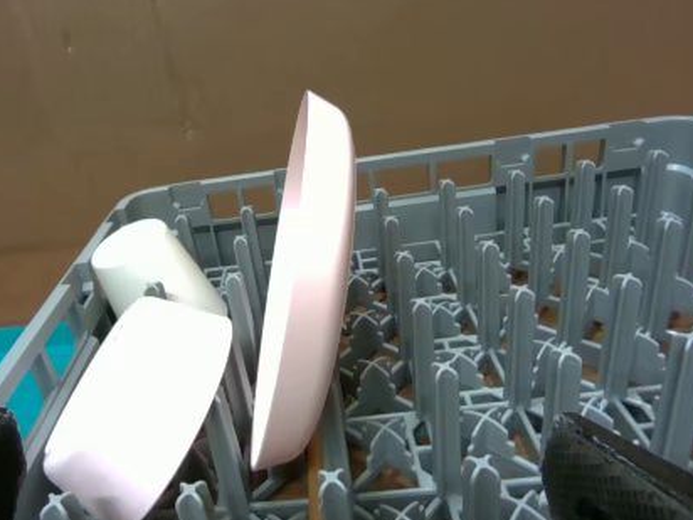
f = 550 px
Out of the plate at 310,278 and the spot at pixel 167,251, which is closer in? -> the plate at 310,278
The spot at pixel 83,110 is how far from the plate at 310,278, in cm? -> around 47.8 cm
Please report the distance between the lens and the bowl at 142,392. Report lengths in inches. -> around 9.3 in
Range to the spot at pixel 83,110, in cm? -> around 55.3 cm
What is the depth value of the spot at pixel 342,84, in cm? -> around 55.5 cm
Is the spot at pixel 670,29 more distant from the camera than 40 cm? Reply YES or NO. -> YES
